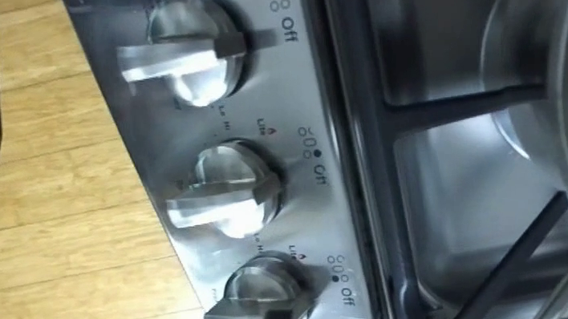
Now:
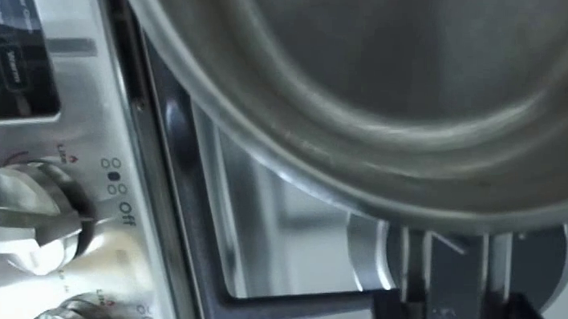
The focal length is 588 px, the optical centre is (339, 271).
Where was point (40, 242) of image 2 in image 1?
[215, 54]
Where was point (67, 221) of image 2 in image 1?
[232, 42]
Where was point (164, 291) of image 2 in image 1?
[325, 108]
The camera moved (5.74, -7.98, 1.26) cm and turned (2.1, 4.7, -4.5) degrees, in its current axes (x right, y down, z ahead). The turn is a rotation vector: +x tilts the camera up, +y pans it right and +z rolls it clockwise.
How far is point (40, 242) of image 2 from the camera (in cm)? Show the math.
Match in image 1: (215, 54)
Lens distortion: small
With the camera's turn undone = (215, 54) rotated by (-2.1, -4.7, 4.5) degrees = (183, 63)
Parallax in y = 63 - 242 = -179 px
Pixels from centre = 63 - 271 = -208 px
Depth = (focal length * move down - pixels from centre * move ahead) / parallax = (588 * (-7.98) - (-208) * 1.26) / (-179) = (-4692.24 - (-262.08)) / (-179) = -4430.16 / (-179) = 24.7 cm
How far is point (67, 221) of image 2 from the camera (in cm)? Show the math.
Match in image 1: (232, 42)
Lens distortion: small
With the camera's turn undone = (232, 42) rotated by (-2.1, -4.7, 4.5) degrees = (201, 53)
Parallax in y = 53 - 221 = -168 px
Pixels from centre = 53 - 271 = -218 px
Depth = (focal length * move down - pixels from centre * move ahead) / parallax = (588 * (-7.98) - (-218) * 1.26) / (-168) = (-4692.24 - (-274.68)) / (-168) = -4417.56 / (-168) = 26.3 cm
